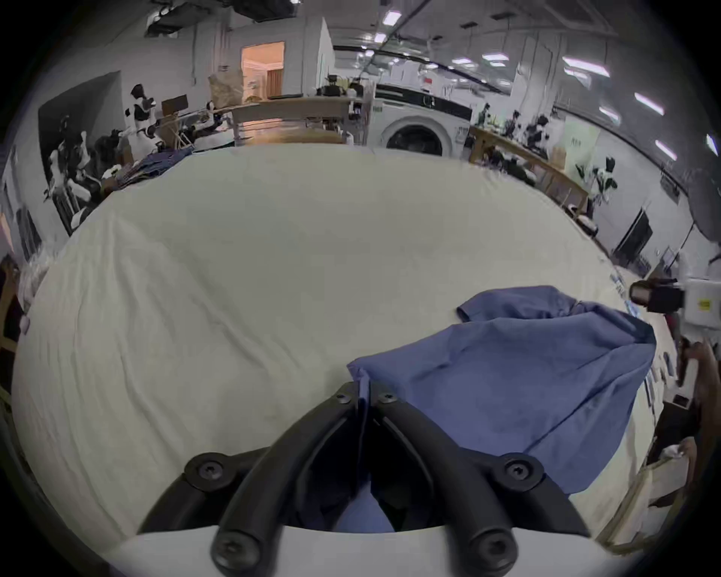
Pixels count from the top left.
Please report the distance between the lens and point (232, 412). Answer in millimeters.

I'd estimate 123 millimeters.

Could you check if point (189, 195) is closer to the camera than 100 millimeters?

no

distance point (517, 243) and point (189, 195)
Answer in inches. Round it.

My estimate is 26 inches.

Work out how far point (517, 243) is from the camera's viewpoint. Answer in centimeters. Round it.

I'd say 33 centimeters.

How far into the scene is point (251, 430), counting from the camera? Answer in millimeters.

About 118 millimeters from the camera.

